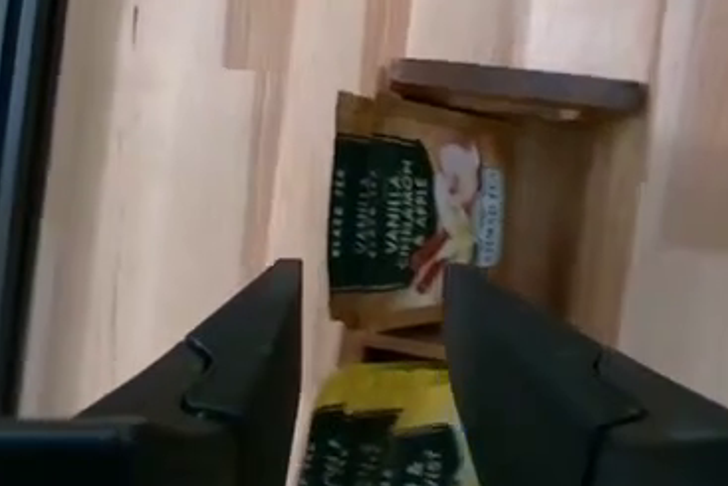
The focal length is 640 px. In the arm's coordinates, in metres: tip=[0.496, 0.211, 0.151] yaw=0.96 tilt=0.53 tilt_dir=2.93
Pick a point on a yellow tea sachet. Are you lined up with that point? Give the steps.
Yellow tea sachet: at (399, 457)
Spot straight below the gripper: (423, 285)
Offset right in the image ≈ -0.008 m
Offset up in the image ≈ -0.047 m
Image right, in the arm's axes = (cos(yaw), sin(yaw)) = (cos(0.96), sin(0.96)) = (0.574, 0.819)
Image up, in the arm's axes = (-sin(yaw), cos(yaw)) = (-0.819, 0.574)
Move = offset right * image right + offset up * image up = -0.008 * (0.574, 0.819) + (-0.047) * (-0.819, 0.574) = (0.034, -0.034) m
Goal = tip + move = (0.496, 0.211) + (0.034, -0.034) = (0.530, 0.177) m
Length of the move = sqrt(0.034^2 + (-0.034)^2) = 0.048 m
Lined up (within 0.02 m)? 0.048 >= 0.02, so no
